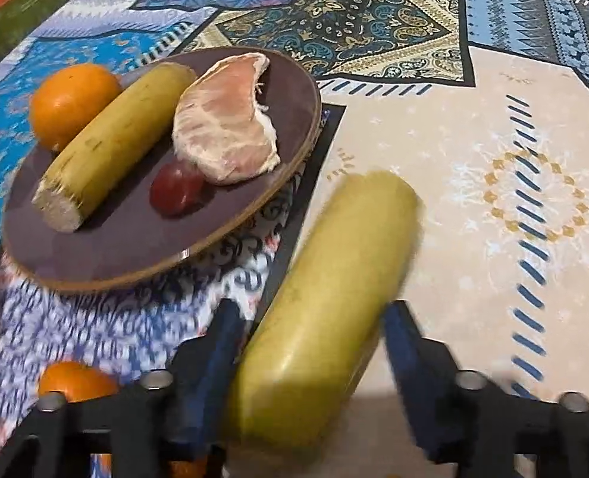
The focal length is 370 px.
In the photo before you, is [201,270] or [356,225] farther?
[201,270]

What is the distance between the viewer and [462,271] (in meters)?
0.13

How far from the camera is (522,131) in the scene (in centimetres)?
16.0

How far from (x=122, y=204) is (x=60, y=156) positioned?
4.1 cm

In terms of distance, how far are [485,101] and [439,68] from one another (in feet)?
0.14

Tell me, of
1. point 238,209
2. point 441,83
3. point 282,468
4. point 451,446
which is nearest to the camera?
point 451,446

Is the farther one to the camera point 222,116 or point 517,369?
point 222,116

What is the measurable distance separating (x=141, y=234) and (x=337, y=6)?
22.8 cm

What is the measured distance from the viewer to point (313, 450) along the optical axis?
10.8 centimetres

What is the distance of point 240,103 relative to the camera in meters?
0.17

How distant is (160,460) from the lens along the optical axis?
0.06 meters

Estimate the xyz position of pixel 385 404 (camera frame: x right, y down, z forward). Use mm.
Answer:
(30, 56, 113)

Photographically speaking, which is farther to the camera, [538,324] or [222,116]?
[222,116]

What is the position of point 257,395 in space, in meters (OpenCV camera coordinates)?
(-0.011, 0.045, 0.099)

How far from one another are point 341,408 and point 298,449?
0.84 inches

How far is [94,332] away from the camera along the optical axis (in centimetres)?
14.2

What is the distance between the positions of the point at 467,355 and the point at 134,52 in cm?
33.7

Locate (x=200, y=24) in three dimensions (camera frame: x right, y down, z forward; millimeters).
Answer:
(-90, -198, 293)

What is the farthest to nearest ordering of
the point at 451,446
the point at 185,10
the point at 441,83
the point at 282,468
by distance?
the point at 185,10
the point at 441,83
the point at 282,468
the point at 451,446

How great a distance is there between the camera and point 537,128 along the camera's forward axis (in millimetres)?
159

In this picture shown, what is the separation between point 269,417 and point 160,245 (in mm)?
83

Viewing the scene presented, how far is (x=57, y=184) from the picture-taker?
142 mm

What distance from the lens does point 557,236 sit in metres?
0.13
